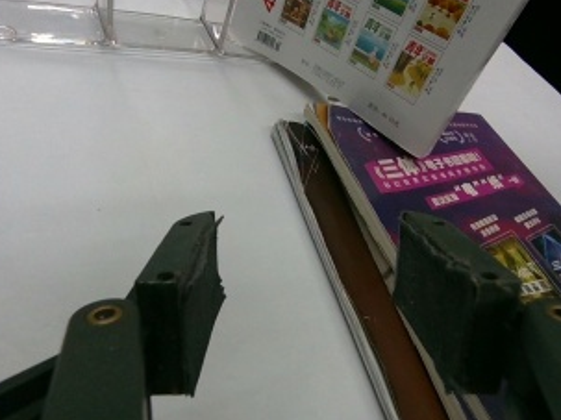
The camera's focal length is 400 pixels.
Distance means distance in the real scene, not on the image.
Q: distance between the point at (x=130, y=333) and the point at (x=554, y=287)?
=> 0.266 m
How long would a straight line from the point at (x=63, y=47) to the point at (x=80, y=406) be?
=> 0.274 m
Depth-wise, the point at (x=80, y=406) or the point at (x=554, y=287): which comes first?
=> the point at (x=80, y=406)
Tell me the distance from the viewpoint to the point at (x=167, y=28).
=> 0.309 m
